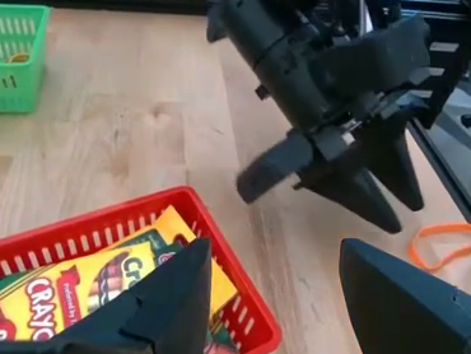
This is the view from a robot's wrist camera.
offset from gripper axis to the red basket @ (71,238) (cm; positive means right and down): (-10.5, 5.5)
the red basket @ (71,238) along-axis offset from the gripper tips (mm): 110
